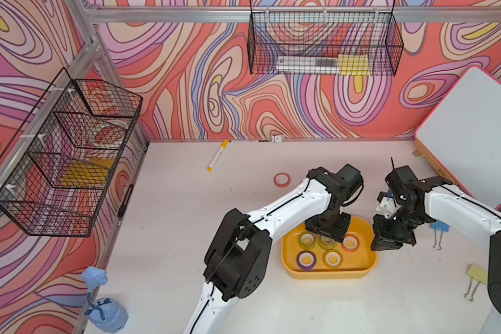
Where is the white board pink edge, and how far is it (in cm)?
(495, 147), 96.5 cm
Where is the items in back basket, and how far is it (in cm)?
(294, 65), 83.3 cm
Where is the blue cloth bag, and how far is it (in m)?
(107, 315), 0.777 m
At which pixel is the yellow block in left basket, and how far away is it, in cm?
(92, 173), 72.6 cm
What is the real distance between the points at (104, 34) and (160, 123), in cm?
33.3
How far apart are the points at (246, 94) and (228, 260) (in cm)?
67.4
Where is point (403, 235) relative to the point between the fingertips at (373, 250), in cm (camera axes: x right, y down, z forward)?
4.5, -5.7, -10.3
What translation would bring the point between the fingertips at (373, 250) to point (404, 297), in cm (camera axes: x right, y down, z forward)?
7.4, 11.5, -1.6
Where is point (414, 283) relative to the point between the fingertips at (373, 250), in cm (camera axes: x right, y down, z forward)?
10.8, 8.8, 1.0
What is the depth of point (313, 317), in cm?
85.4
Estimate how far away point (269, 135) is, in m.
1.24
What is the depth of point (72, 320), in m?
0.88
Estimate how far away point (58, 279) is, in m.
0.83
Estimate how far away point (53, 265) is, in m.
0.82
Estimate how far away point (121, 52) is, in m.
1.00
